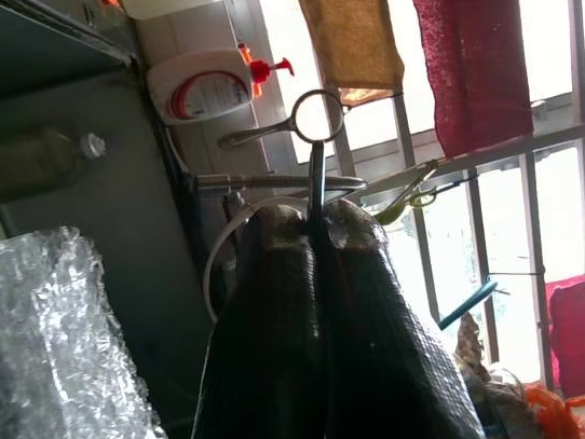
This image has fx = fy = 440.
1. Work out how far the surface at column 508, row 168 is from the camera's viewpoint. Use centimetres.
75.3 centimetres or so.
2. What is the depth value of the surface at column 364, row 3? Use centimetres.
Estimated at 61.7 centimetres.
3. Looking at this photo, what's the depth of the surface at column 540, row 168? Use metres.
The depth is 0.758 metres.
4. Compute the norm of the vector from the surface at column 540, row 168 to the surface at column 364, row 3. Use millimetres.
I'd say 419 millimetres.
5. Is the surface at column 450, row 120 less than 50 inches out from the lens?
yes
